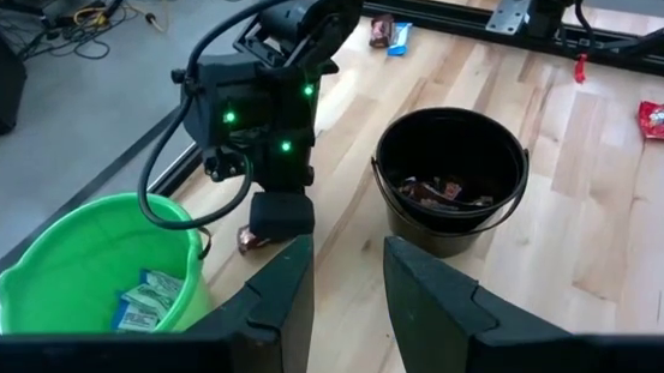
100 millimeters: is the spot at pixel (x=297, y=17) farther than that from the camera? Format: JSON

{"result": true}

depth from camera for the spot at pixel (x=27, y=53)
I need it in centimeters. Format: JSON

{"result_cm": 236.1}

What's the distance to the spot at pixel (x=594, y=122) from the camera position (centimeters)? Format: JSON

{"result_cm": 57.3}

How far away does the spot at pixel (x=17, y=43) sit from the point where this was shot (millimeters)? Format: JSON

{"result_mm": 2419}

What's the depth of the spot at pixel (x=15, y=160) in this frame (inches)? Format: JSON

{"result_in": 70.9}

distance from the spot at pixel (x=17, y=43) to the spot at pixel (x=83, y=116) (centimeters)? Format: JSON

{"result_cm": 103.4}

